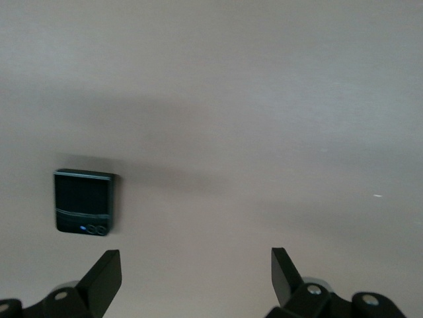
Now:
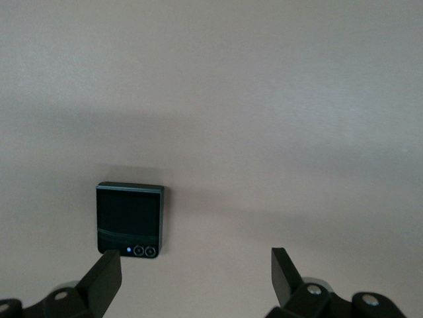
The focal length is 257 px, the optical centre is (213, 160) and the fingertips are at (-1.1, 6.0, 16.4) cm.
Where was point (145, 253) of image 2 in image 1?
[97, 231]
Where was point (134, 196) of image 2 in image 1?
[87, 182]
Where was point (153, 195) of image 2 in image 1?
[103, 182]
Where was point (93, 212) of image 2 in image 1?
[50, 193]
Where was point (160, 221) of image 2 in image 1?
[109, 204]
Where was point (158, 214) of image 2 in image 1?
[107, 198]
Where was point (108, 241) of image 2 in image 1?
[65, 220]
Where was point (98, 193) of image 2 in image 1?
[56, 178]
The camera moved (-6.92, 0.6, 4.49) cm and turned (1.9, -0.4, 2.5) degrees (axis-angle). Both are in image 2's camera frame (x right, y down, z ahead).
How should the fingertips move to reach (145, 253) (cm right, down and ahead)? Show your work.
In image 1: (97, 231)
Lens distortion: small
Without the rotation = (97, 231) rotated by (-1.9, 0.4, -2.5) degrees = (101, 245)
Shift in x = 101 - 145 = -44 px
Pixels from centre = 101 - 213 = -112 px
Depth = (focal length · move right - pixels from centre · move ahead) / shift = (257 · (-6.92) - (-112) · 4.49) / (-44) = (-1778.44 - (-502.88)) / (-44) = -1275.56 / (-44) = 29.0 cm
Right of the camera = (x - centre x) · depth / focal length = (145 - 213) · 29.0 / 257 = -7.7 cm
Down from the camera = (y - centre y) · depth / focal length = (253 - 160) · 29.0 / 257 = 10.5 cm
From the fingertips = (right, down, depth) - fingertips = (-7.7, 10.5, 29.0) - (-1.1, 6.0, 16.4) = (-6.6, 4.5, 12.6) cm
Between the fingers? no
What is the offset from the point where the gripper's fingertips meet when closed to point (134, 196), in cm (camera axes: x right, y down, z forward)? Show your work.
In image 1: (87, 182)
Lens distortion: small
Without the rotation = (87, 182) rotated by (-1.9, 0.4, -2.5) degrees = (90, 196)
Shift in x = 90 - 134 = -44 px
Pixels from centre = 90 - 213 = -123 px
Depth = (focal length · move right - pixels from centre · move ahead) / shift = (257 · (-6.92) - (-123) · 4.49) / (-44) = (-1778.44 - (-552.27)) / (-44) = -1226.17 / (-44) = 27.9 cm
Right of the camera = (x - centre x) · depth / focal length = (134 - 213) · 27.9 / 257 = -8.6 cm
Down from the camera = (y - centre y) · depth / focal length = (196 - 160) · 27.9 / 257 = 3.9 cm
From the fingertips = (right, down, depth) - fingertips = (-8.6, 3.9, 27.9) - (-1.1, 6.0, 16.4) = (-7.5, -2.1, 11.5) cm
Between the fingers? no
